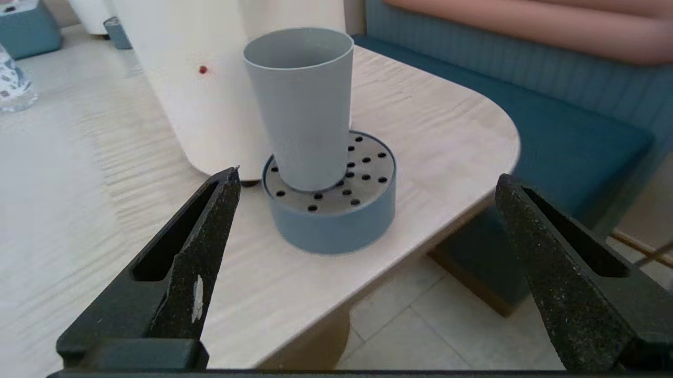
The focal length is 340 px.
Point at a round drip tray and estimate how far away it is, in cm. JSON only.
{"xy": [336, 225], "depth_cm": 27.5}
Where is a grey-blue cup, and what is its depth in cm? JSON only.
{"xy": [308, 116], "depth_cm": 23.7}
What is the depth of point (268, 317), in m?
0.26
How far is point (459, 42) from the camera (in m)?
1.14
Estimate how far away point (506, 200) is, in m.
0.12
